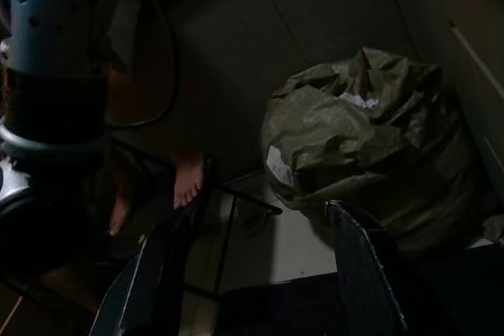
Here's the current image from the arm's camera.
Would you mind estimating how wide the green bag is? -> approx. 476 millimetres
